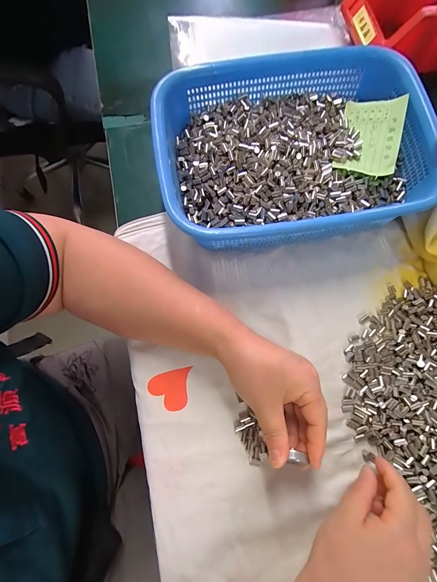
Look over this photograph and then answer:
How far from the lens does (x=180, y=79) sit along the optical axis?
320 mm

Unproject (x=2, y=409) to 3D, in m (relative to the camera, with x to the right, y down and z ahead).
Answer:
(-0.156, 0.088, 0.197)

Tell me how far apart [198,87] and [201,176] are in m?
0.10

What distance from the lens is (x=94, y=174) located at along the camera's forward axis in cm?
122.1

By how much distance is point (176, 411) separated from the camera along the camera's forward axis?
273 mm

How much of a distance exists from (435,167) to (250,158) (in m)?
0.19

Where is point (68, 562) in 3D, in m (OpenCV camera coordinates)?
(-0.131, 0.239, 0.220)

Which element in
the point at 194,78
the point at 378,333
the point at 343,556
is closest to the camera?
the point at 343,556

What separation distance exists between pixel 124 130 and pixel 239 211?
0.21 meters

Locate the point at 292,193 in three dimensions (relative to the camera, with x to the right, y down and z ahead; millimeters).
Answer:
(79, -100, 300)

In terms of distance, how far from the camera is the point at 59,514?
0.23 m

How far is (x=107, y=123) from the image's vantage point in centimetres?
40.1

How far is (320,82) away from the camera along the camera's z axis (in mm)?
345

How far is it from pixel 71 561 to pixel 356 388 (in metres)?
0.31

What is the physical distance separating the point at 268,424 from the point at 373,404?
0.418ft

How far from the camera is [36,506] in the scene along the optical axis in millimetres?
200

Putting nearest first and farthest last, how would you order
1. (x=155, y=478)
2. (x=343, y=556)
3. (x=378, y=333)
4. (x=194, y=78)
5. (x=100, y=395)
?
1. (x=343, y=556)
2. (x=155, y=478)
3. (x=378, y=333)
4. (x=194, y=78)
5. (x=100, y=395)

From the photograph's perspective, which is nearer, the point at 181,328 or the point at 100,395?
the point at 181,328

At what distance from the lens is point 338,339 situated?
0.965 ft

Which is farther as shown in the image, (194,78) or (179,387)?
(194,78)

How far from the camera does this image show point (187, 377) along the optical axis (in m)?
0.28

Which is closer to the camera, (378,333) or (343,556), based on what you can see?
(343,556)

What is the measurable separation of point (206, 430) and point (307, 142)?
330 millimetres
